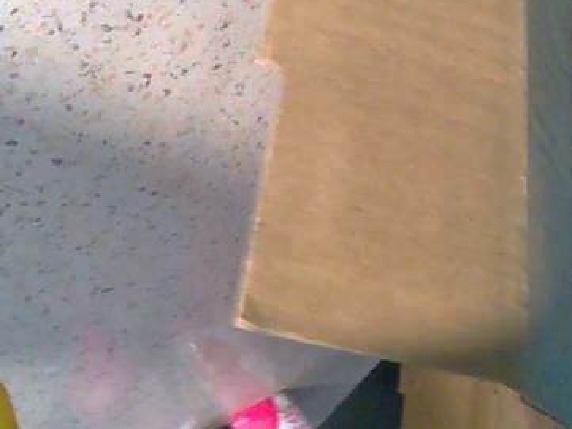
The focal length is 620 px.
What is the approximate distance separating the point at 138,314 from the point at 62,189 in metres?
0.117

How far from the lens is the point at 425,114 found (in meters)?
0.105

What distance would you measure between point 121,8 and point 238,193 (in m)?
0.122

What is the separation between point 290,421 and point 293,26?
504mm

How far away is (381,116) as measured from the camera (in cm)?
10.3

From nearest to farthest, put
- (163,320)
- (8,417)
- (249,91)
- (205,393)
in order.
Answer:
1. (8,417)
2. (249,91)
3. (163,320)
4. (205,393)

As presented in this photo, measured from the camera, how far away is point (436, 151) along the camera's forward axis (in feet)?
0.339

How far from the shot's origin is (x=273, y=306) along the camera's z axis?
9.2cm

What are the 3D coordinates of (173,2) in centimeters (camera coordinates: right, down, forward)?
(-3.4, -6.4, 18.5)

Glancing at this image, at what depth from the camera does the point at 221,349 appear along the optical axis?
0.421m

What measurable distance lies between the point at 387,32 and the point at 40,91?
0.394ft

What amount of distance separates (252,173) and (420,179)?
0.183 metres

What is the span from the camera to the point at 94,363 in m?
0.337

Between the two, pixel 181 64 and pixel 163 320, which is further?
pixel 163 320

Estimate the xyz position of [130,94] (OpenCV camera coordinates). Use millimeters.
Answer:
(-52, -40, 205)

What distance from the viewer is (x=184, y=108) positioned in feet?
0.735

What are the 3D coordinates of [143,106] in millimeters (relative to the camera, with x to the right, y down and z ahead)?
(-49, -37, 213)

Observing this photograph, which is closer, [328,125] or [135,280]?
[328,125]

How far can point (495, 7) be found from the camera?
0.115 m

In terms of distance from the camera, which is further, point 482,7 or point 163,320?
point 163,320

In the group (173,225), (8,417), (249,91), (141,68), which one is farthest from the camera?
(173,225)

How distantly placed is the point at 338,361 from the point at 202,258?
336 mm

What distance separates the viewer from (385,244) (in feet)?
0.319
